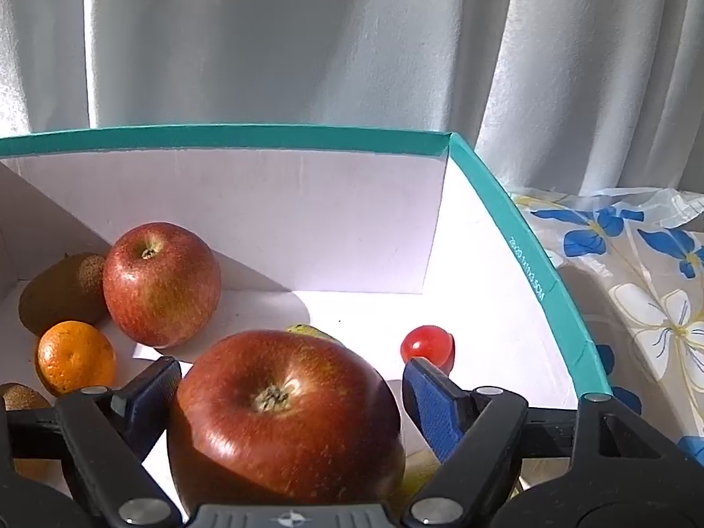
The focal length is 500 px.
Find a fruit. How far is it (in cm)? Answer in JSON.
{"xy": [160, 273], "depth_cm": 23.7}
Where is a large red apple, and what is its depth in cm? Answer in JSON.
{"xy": [275, 417], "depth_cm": 9.3}
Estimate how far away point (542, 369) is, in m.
0.14
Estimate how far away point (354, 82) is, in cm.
39.7
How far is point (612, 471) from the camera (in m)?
0.06
